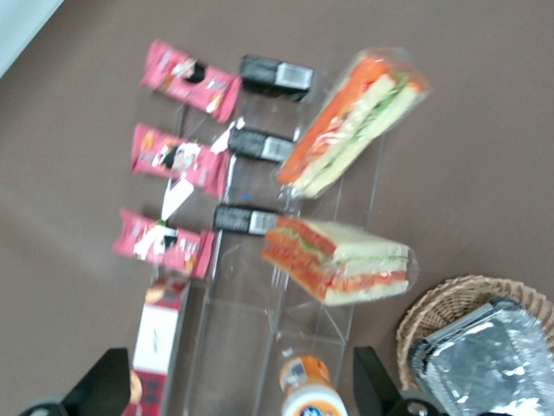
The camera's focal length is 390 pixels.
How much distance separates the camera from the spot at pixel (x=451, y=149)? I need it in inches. 21.5 inches.
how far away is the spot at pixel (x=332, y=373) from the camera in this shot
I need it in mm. Estimated at 544 millimeters.
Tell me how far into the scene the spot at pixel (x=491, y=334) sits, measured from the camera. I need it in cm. Looks like 49.9 centimeters.
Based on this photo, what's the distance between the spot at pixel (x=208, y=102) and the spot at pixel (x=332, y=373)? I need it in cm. They're about 40.8 centimeters apart.
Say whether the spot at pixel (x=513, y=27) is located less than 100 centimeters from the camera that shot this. yes
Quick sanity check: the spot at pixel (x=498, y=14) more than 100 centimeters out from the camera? no
